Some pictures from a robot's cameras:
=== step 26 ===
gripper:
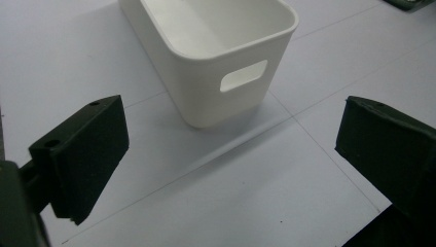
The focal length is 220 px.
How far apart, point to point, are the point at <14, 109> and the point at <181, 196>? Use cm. 18.8 cm
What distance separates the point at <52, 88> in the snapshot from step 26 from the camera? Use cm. 23.2 cm
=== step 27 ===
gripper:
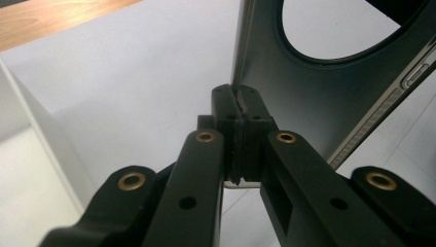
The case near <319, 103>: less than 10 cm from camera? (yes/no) no
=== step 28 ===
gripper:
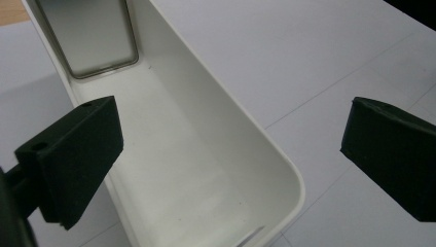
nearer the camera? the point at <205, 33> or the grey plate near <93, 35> the grey plate near <93, 35>
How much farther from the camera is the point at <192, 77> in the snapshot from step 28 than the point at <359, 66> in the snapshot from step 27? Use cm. 8.3 cm
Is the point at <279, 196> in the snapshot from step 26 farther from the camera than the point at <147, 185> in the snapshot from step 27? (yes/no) yes
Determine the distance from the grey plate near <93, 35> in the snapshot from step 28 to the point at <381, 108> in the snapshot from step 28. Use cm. 26.8 cm
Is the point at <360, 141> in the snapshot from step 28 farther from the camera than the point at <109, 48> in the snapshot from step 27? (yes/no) no
